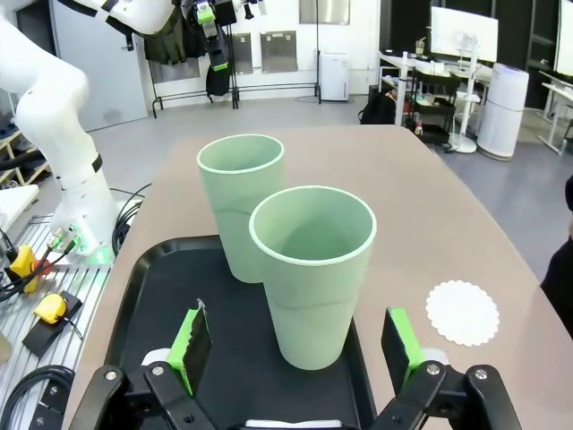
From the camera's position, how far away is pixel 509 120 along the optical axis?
2288mm

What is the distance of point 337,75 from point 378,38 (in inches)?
30.41

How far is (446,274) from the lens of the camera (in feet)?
1.26

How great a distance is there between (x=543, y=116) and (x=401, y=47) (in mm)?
2671

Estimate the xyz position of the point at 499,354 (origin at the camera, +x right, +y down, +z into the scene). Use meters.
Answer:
(0.230, 0.141, 0.285)

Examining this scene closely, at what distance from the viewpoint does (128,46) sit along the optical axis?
117.83 inches

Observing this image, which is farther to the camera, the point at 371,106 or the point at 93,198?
the point at 371,106

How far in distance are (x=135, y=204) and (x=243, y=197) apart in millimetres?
526

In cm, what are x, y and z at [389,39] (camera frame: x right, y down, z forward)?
(130.4, -241.9, 362.4)

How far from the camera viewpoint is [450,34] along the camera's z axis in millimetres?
2187

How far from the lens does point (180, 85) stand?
360.0 centimetres

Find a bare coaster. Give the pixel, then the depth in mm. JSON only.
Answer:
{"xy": [462, 312], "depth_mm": 337}

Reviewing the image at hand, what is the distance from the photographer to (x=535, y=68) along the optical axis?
3675 millimetres

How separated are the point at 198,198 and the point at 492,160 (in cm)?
289.9

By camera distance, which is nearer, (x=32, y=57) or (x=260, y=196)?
(x=260, y=196)

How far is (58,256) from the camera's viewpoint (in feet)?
1.91

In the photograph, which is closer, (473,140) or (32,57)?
(32,57)

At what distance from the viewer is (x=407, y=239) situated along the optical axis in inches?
17.36
